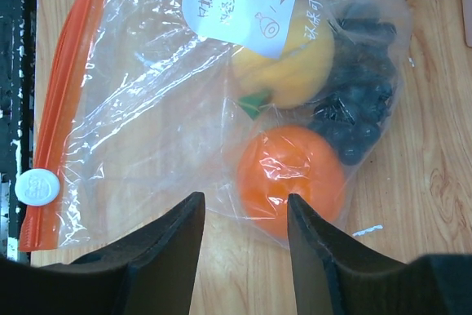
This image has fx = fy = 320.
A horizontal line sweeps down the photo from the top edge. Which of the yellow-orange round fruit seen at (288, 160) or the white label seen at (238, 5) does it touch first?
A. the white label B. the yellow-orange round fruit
A.
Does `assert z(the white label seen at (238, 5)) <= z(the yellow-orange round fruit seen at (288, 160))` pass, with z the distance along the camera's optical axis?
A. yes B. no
A.
